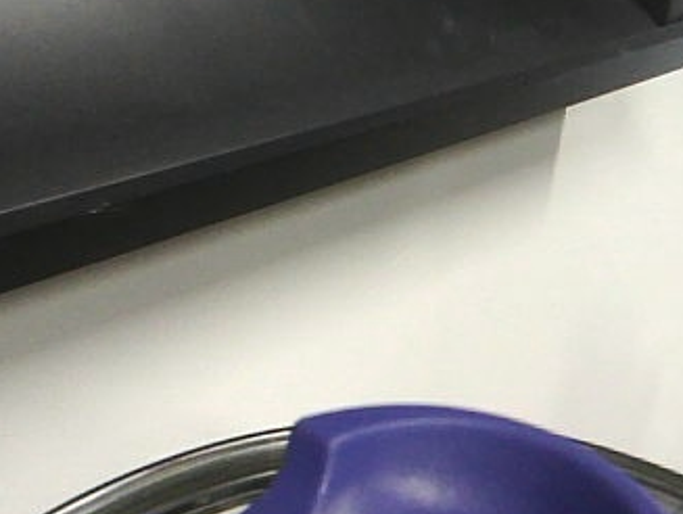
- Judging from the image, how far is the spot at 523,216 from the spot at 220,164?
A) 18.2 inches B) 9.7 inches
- B)
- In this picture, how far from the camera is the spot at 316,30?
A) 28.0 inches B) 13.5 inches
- B)
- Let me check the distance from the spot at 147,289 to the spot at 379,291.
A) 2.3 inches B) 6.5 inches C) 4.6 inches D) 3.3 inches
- C)
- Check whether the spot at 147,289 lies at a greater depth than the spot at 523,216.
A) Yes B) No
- B)
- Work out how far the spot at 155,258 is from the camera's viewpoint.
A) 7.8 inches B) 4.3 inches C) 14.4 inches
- C)
